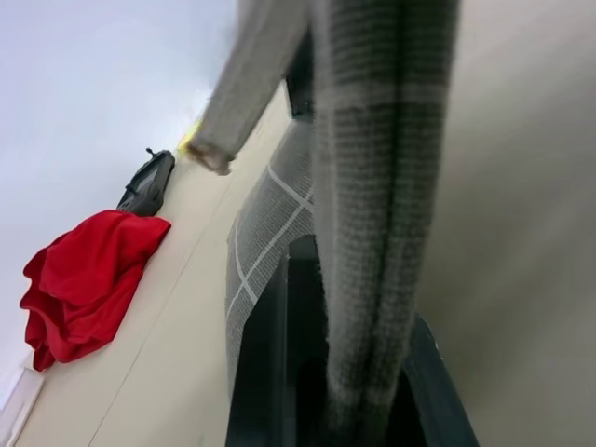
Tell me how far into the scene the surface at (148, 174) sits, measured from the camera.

67.1 centimeters

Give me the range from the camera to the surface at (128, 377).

29.6 centimeters

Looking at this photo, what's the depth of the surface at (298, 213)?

10.8 centimeters

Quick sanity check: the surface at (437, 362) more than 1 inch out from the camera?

yes

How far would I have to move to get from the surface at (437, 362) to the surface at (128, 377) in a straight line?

30.0 centimeters

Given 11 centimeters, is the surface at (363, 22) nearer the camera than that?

yes

